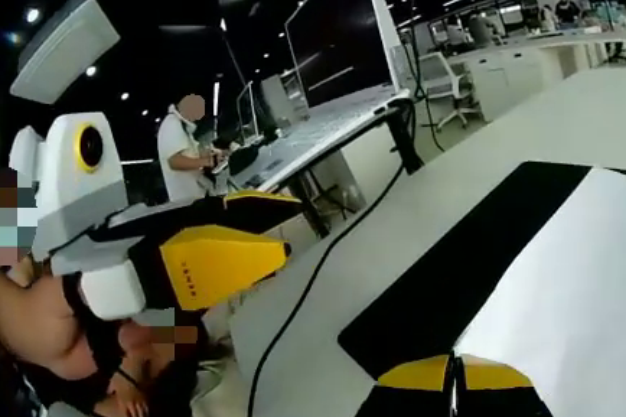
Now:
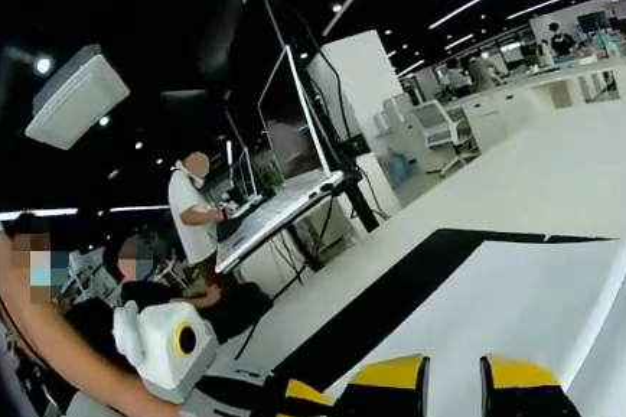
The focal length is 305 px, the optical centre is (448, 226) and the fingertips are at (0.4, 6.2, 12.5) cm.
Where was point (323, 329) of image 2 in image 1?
[420, 263]
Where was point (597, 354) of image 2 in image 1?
out of view
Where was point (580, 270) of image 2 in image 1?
out of view
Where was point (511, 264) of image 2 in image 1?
out of view
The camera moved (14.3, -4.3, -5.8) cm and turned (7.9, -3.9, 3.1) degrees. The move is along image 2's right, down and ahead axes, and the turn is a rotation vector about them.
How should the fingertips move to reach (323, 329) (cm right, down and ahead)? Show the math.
Match in image 1: (420, 263)
Lens distortion: too large to triangulate
Depth: about 33.2 cm
Right of the camera: about -15.1 cm
Down from the camera: about 12.5 cm
From the fingertips = (right, down, depth) - fingertips = (-15.1, 12.5, 33.2) - (0.4, 6.2, 12.5) = (-15.5, 6.3, 20.7) cm
Between the fingers? no
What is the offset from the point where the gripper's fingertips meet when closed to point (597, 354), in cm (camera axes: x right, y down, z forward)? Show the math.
Match in image 1: out of view, so can't triangulate
Depth: about 15.9 cm
Right of the camera: about 9.1 cm
Down from the camera: about 7.8 cm
From the fingertips = (right, down, depth) - fingertips = (9.1, 7.8, 15.9) - (0.4, 6.2, 12.5) = (8.7, 1.6, 3.4) cm
Between the fingers? no
